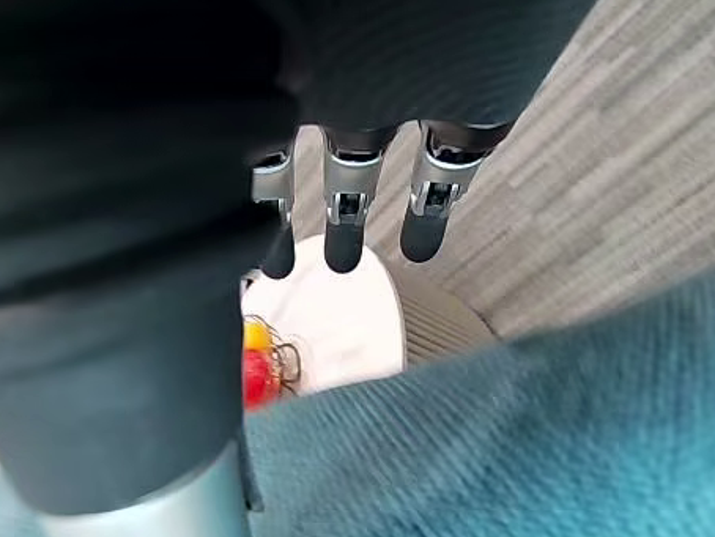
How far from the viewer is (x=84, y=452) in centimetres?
5.3

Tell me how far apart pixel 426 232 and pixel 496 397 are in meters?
0.074

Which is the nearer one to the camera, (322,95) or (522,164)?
(322,95)

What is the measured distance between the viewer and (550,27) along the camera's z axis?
0.081 meters

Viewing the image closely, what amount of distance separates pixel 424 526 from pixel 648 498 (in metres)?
0.046

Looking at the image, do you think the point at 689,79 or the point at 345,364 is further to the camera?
the point at 689,79

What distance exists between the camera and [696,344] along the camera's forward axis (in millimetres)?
120

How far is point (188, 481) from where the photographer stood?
0.061m

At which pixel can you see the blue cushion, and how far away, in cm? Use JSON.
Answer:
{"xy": [567, 473], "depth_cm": 10.7}

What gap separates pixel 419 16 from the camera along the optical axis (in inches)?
2.66

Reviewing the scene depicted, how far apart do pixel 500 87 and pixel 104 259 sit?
0.244 ft

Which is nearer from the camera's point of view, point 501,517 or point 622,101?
point 501,517

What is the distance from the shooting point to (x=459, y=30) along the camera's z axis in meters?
0.073

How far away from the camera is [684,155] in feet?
2.191

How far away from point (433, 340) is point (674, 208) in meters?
0.342

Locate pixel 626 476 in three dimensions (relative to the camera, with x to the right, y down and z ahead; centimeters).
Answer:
(5.6, 4.4, 10.4)

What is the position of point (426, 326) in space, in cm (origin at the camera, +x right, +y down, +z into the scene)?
(8.5, 7.5, 61.0)

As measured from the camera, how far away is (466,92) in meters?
0.089
